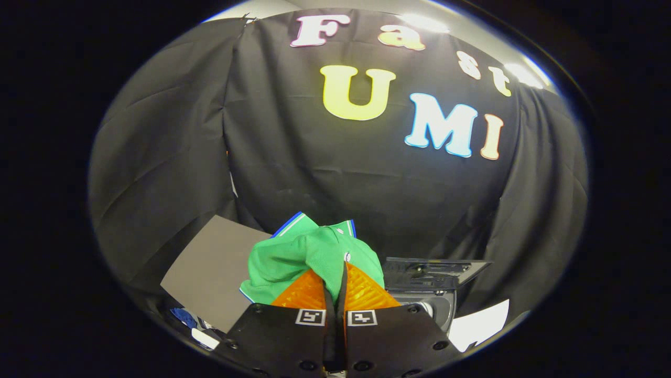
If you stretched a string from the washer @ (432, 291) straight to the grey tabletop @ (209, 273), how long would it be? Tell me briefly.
Roughly 66.5 cm.
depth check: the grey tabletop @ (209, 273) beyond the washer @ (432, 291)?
no
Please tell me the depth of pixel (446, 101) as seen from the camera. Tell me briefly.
About 56.3 cm from the camera.
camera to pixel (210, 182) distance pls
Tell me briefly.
Somewhere near 68.1 cm.
